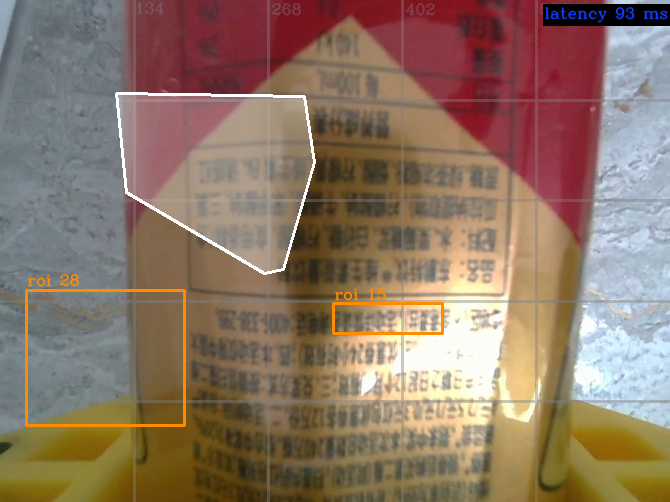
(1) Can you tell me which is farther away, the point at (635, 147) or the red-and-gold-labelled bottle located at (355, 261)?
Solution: The point at (635, 147)
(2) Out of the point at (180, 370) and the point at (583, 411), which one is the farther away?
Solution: The point at (583, 411)
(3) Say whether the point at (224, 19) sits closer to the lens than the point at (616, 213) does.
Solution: Yes
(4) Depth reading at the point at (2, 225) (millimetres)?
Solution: 97 mm
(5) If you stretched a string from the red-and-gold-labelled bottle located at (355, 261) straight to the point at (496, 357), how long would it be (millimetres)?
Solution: 23 mm
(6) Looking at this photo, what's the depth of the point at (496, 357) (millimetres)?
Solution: 54 mm
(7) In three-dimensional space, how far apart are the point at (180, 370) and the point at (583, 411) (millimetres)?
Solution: 70 mm
